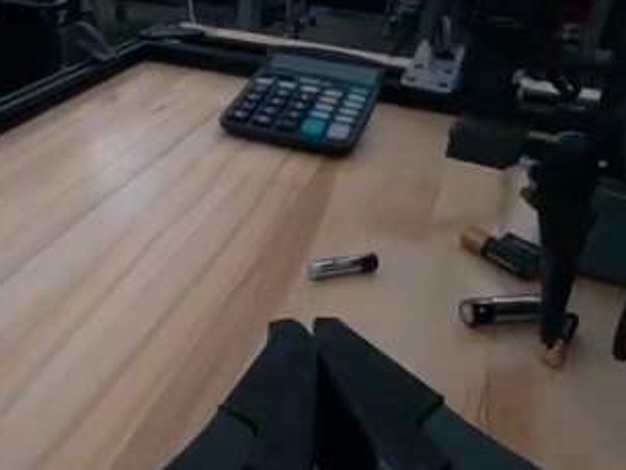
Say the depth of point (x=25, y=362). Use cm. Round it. 30 cm
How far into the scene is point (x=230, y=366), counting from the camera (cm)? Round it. 32 cm
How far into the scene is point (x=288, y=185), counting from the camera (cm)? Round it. 49 cm
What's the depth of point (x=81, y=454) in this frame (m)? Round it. 0.26 m
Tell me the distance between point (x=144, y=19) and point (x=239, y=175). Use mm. 3184 mm
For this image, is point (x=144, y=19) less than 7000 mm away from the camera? yep
